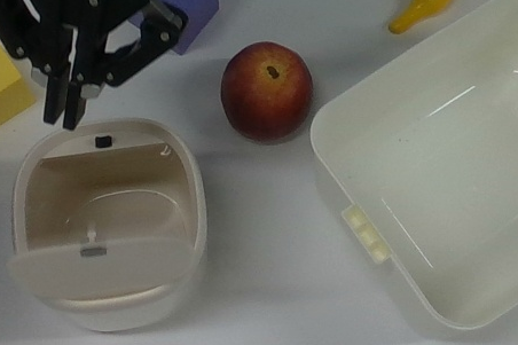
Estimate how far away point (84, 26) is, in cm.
59.1
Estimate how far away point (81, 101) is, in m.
0.63
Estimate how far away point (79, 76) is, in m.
0.61
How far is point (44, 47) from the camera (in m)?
0.61
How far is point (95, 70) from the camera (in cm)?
61.7
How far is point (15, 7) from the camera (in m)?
0.61
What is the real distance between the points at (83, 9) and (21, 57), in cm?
6.2
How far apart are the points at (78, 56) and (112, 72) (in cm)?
2.2
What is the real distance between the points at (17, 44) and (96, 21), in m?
0.06
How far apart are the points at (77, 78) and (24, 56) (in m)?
0.03
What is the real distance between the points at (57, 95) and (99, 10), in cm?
8.3
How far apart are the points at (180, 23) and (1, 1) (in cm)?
10.6
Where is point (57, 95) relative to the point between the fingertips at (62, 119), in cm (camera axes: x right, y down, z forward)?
0.0, -1.6, -1.4
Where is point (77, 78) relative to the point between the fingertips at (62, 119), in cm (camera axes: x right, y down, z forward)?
1.6, -2.8, -3.3
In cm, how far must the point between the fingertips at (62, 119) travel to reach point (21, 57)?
5.5
